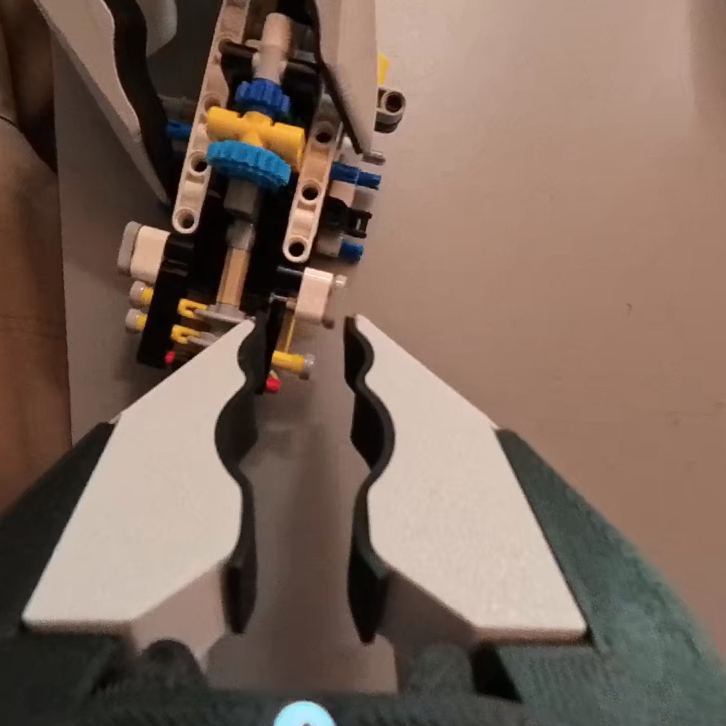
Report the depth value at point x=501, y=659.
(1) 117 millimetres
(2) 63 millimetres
2
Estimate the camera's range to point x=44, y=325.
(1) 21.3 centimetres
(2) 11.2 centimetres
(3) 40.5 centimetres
1
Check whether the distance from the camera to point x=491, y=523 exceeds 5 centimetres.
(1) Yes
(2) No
1
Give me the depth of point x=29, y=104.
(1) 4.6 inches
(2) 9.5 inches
2
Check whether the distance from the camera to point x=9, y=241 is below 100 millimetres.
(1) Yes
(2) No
2
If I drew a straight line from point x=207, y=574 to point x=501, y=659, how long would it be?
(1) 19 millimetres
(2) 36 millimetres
2
